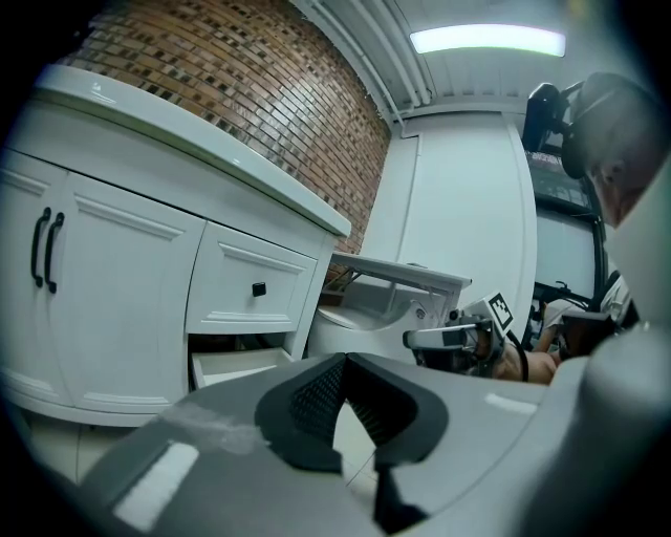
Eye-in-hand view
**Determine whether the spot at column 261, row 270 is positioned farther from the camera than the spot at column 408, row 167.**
No.

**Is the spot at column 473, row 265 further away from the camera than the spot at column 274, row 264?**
Yes.

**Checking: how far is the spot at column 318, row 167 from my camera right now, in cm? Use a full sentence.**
The spot at column 318, row 167 has a depth from the camera of 89.2 centimetres.

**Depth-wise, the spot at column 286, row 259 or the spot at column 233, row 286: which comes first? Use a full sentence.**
When the spot at column 286, row 259 and the spot at column 233, row 286 are compared by distance to the camera, the closer is the spot at column 233, row 286.

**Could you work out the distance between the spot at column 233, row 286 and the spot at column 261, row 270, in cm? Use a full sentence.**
Taking depth into account, the spot at column 233, row 286 and the spot at column 261, row 270 are 7.3 centimetres apart.

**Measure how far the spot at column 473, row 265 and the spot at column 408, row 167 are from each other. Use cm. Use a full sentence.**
The real-world distance between the spot at column 473, row 265 and the spot at column 408, row 167 is approximately 109.4 centimetres.

